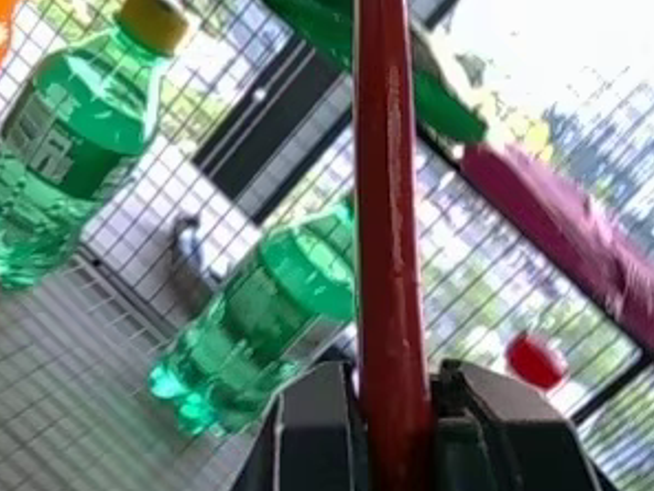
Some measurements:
The distance from the camera to the red bottle opener at (382, 157) comes out to 9.4 cm.
Along the camera's viewing axis, the spot at pixel (388, 89) is 9.9 cm out.
The 3D distance between the spot at pixel (86, 307) and the red bottle opener at (382, 157) comes to 38.6 cm.
Measured in 3D, the distance from the spot at pixel (157, 263) to the spot at pixel (388, 89) is 45.4 cm.
Comparing the spot at pixel (131, 351) and the spot at pixel (95, 38), the smaller distance from the camera belongs to the spot at pixel (95, 38).
